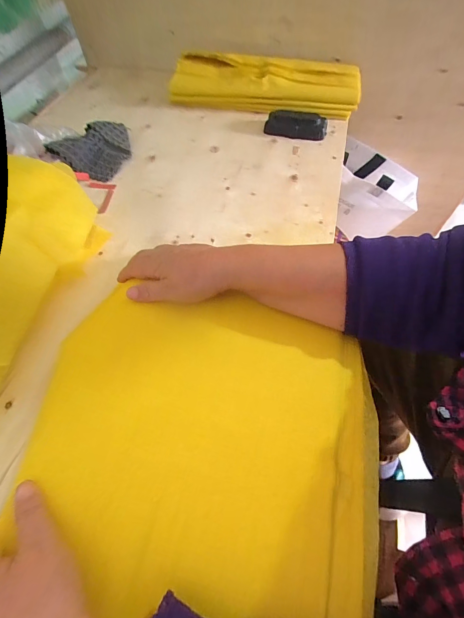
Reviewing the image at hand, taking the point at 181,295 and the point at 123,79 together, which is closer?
the point at 181,295

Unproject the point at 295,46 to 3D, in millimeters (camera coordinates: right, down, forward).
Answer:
(147, -605, 701)

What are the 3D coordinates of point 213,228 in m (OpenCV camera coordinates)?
(-0.027, -0.116, 0.431)

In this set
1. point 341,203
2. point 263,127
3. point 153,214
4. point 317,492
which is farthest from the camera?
point 341,203

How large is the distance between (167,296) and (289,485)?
8.04 inches

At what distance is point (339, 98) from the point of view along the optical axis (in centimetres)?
58.0

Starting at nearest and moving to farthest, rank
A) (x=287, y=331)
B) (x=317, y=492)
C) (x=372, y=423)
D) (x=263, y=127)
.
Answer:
(x=317, y=492)
(x=372, y=423)
(x=287, y=331)
(x=263, y=127)

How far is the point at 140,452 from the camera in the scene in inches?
9.36

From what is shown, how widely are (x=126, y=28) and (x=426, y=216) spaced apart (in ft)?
3.042

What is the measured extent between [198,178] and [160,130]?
0.166 m

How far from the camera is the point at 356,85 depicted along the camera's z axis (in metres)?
0.590

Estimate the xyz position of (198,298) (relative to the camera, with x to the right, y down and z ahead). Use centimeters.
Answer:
(-3.5, -1.0, 30.8)

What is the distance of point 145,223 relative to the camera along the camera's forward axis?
0.445m

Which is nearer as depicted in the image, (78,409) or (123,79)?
(78,409)

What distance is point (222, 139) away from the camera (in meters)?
0.561

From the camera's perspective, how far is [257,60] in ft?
2.060

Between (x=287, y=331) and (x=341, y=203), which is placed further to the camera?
(x=341, y=203)

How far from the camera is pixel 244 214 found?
442 millimetres

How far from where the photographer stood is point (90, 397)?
267mm

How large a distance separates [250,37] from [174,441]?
84.8 centimetres

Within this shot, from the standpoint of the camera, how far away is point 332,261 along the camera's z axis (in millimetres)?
271

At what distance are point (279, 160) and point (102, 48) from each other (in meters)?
0.587

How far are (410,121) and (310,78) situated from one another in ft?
0.934
